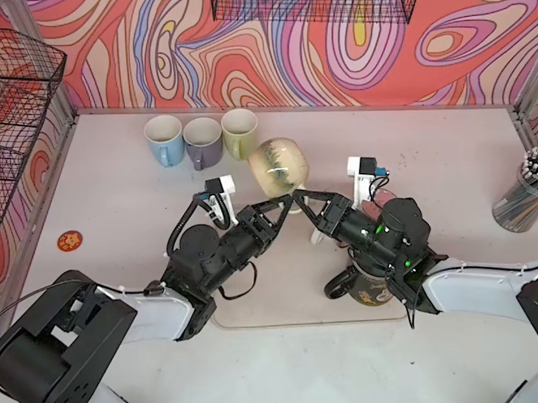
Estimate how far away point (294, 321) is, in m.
0.89
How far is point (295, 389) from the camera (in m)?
0.83
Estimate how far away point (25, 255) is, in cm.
102.7
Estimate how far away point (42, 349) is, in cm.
46.8
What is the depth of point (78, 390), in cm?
46.0
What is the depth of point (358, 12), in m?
1.06
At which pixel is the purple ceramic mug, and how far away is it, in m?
(202, 136), 1.104 m
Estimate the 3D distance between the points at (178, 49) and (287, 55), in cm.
26.1
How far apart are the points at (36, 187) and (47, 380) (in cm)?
77.1
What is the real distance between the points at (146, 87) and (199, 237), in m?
0.65
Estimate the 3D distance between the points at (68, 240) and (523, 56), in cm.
112.3
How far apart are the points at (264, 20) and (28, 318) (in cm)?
79.5
